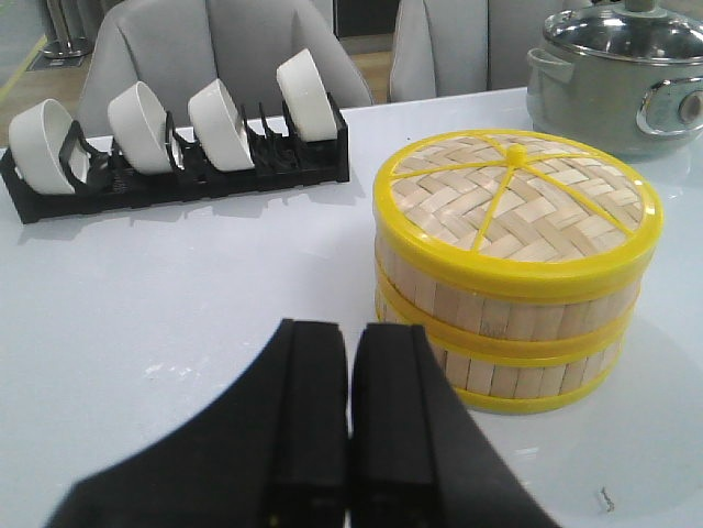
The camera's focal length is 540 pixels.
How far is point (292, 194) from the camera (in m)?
0.695
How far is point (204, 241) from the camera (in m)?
0.617
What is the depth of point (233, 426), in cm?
7.7
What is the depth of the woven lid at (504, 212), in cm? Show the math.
Real span: about 20.6 cm
Endpoints: (375, 194), (658, 234)
Apparent span = sqrt((658 - 375)^2 + (234 - 194)^2) = 286 px
Depth = focal length * real span / apparent span = 540 * 20.6 / 286 = 38.9 cm
